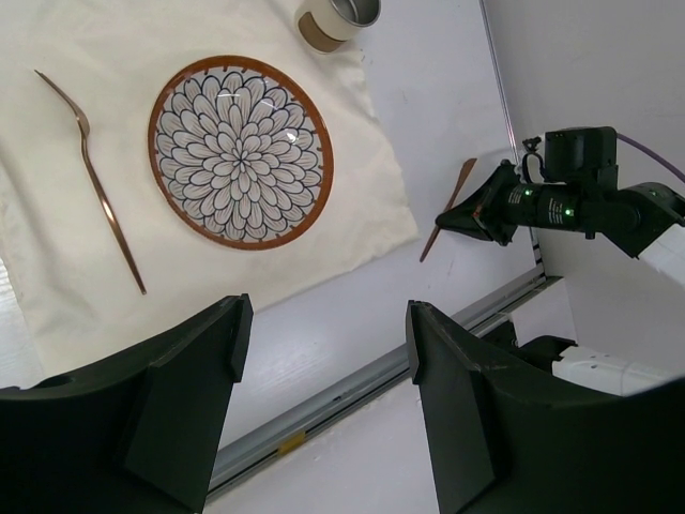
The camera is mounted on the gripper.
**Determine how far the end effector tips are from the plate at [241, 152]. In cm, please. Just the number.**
36

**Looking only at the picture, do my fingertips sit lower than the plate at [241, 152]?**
yes

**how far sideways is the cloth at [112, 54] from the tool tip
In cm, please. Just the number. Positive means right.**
-22

